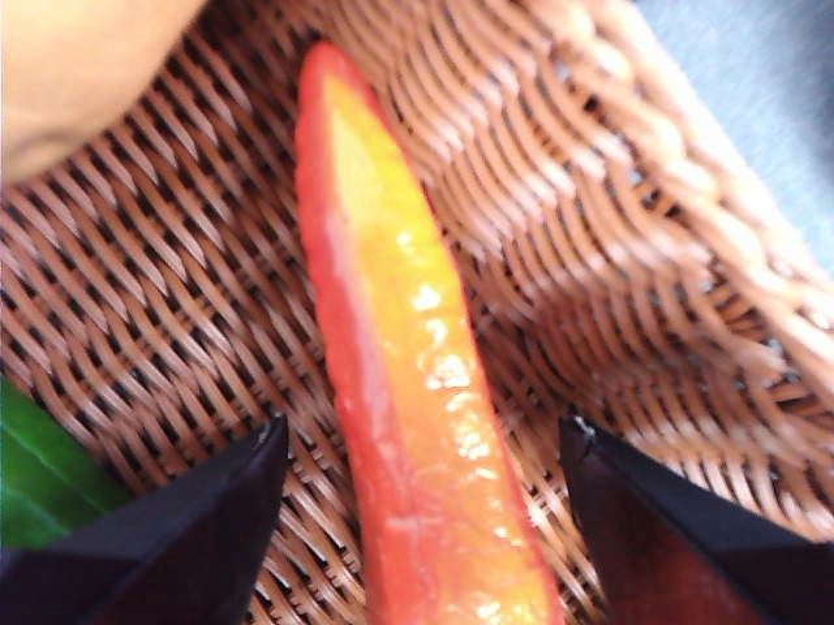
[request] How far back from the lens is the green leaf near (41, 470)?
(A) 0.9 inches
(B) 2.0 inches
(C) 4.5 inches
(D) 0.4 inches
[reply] C
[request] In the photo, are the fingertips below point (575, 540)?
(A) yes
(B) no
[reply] B
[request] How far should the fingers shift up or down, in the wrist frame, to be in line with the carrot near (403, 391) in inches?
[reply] Up: 0.8 inches.
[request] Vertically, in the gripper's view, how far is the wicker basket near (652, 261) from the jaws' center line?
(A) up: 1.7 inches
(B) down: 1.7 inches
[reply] A
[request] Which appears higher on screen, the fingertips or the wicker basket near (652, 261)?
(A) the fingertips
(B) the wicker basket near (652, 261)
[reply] B
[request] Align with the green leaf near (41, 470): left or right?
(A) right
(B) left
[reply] B
